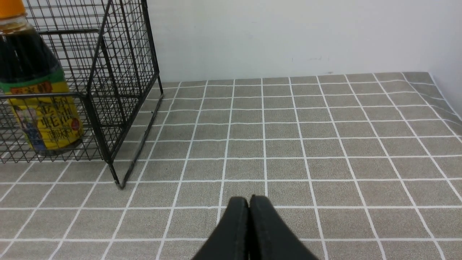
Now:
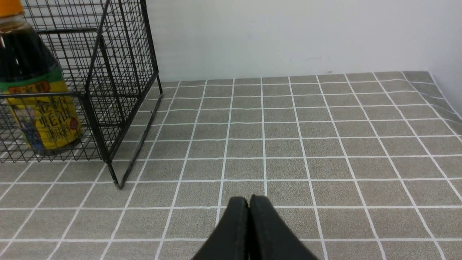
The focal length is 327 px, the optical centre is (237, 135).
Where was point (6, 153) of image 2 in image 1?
[8, 153]
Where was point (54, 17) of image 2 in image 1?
[55, 18]
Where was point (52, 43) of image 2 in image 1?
[53, 43]
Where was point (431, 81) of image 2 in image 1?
[431, 81]
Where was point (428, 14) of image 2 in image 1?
[428, 15]
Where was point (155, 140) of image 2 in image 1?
[156, 140]
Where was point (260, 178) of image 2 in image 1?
[260, 178]
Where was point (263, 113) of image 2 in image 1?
[263, 113]
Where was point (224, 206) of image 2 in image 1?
[225, 206]
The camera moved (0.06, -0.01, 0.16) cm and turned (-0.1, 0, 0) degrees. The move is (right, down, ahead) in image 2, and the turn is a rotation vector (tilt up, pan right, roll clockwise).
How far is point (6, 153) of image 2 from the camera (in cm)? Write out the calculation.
In image 1: (8, 153)
Lens distortion: small
Without the rotation = (8, 153) rotated by (0.1, 0, 0) degrees = (8, 152)
Disparity in x = 8 − 6 = 2 px, too small to triangulate
Estimated depth ≈ 43.6 cm
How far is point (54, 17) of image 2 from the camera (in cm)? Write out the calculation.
In image 1: (55, 18)
Lens distortion: small
Without the rotation = (55, 18) rotated by (0.1, 0, 0) degrees = (55, 17)
Disparity in x = 55 − 54 = 1 px, too small to triangulate
Estimated depth ≈ 53.6 cm
